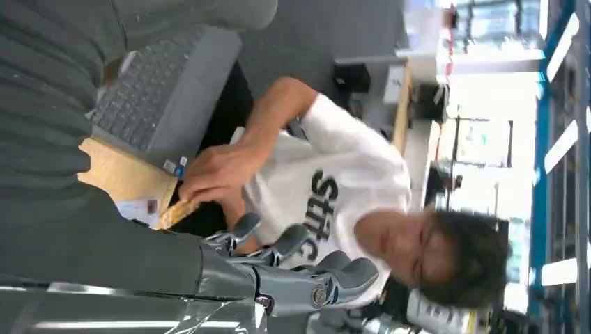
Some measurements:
Q1. For this image, determine the depth of the spot at x=385, y=181. (in cm) A rough figure will do. Spell it out.
A1. sixty-two centimetres

